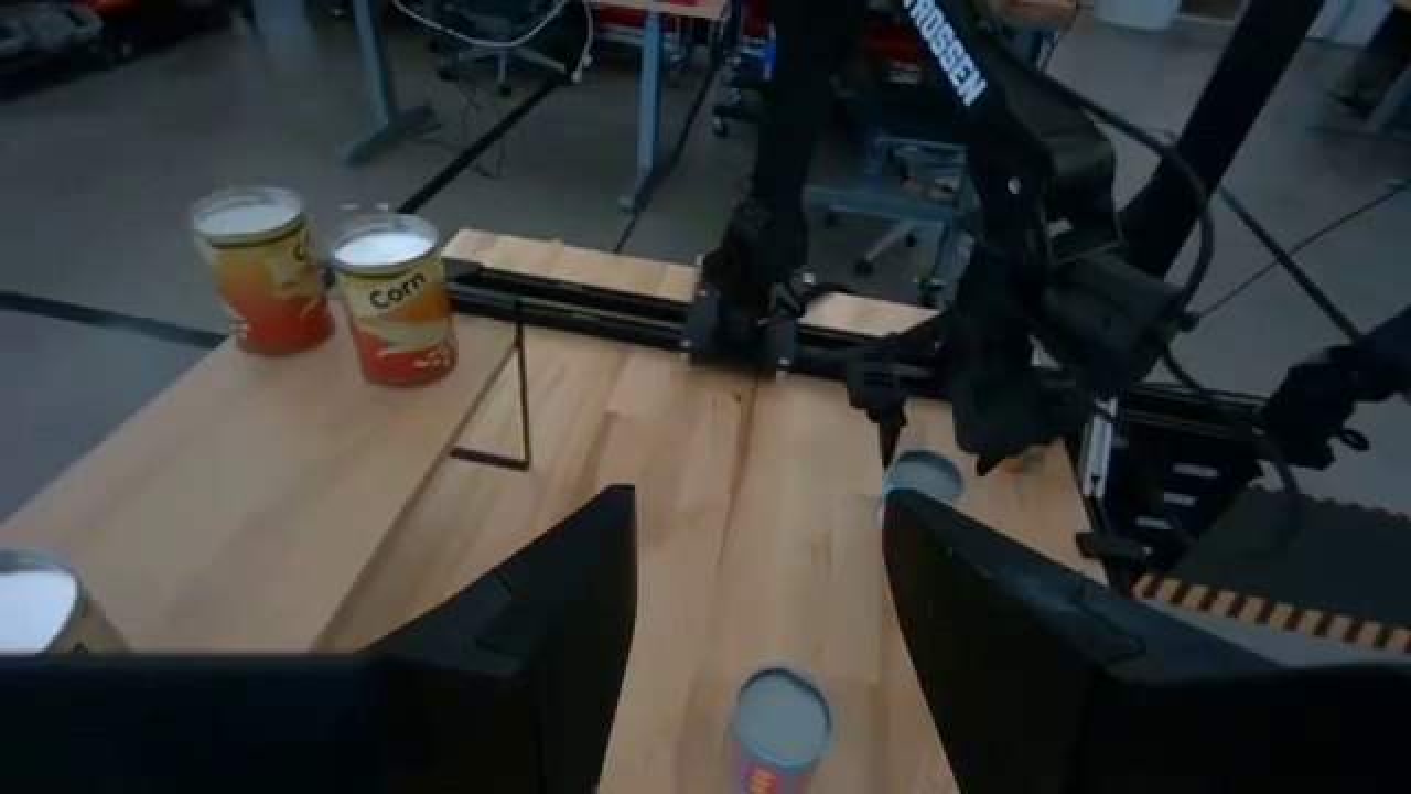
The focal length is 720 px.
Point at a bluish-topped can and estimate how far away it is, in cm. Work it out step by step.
Location: (781, 724)
Edges: (733, 730), (832, 730)
Span in pixels = 832 - 733 = 99 px
Real span: about 6.3 cm
Distance from the camera = focal length * real span / span in pixels = 720 * 6.3 / 99 = 45.8 cm
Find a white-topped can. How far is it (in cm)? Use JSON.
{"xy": [51, 616], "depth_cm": 24.8}
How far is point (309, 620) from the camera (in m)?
0.360
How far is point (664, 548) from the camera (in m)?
0.603
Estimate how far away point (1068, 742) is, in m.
0.063
